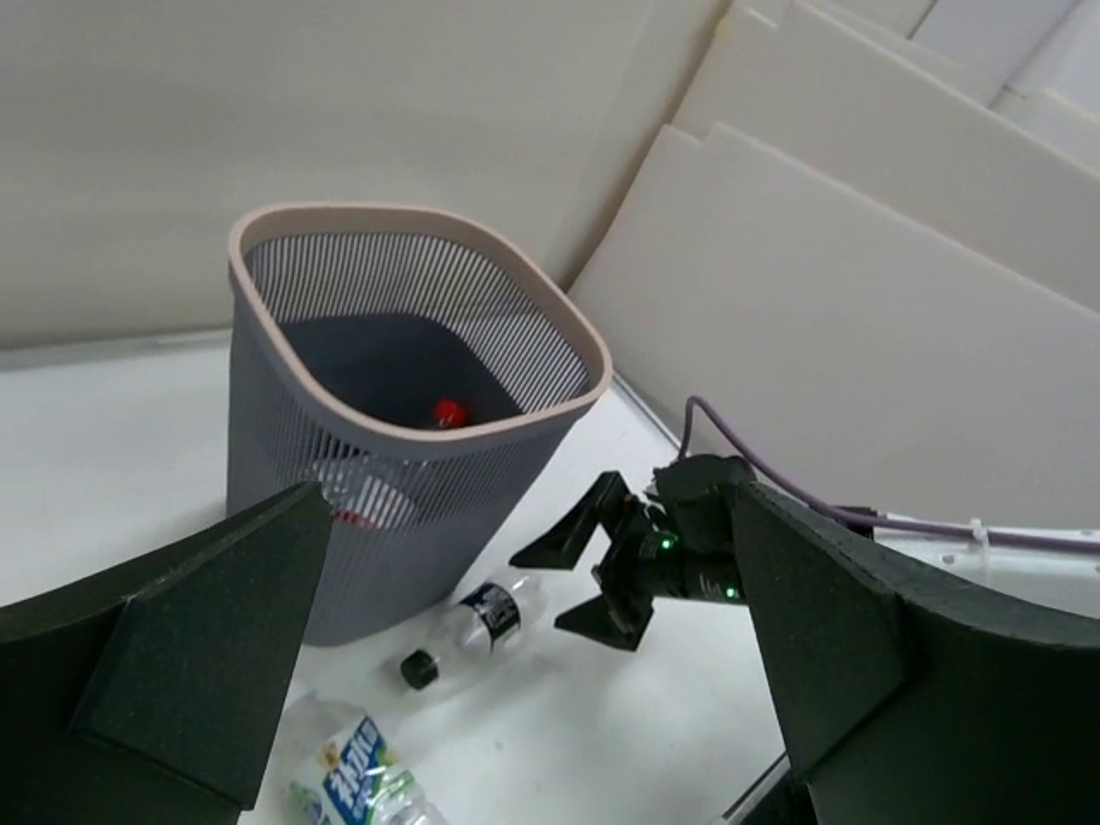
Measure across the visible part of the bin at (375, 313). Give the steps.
Actual span ≈ 35.6 cm
Opposite edges: (417, 611), (421, 209)
Span in the image = √((421 - 417)² + (611 - 209)²) = 402 px
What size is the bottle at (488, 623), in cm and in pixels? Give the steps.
Actual span ≈ 15.3 cm
Opposite edges: (411, 684), (540, 583)
Span in the image = √((540 - 411)² + (684 - 583)²) = 164 px
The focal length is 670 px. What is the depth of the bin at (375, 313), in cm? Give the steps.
Depth = focal length · actual span / span in the image = 670 · 35.6 / 402 = 59.3 cm
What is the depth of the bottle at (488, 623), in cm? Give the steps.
Depth = focal length · actual span / span in the image = 670 · 15.3 / 164 = 62.5 cm
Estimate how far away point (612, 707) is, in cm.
65.3
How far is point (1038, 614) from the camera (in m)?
0.074
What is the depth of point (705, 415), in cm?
103.0
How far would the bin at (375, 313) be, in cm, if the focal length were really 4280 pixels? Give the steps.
Depth = focal length · actual span / span in the image = 4280 · 35.6 / 402 = 379.0 cm
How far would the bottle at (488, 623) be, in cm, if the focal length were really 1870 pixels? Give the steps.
Depth = focal length · actual span / span in the image = 1870 · 15.3 / 164 = 174.5 cm
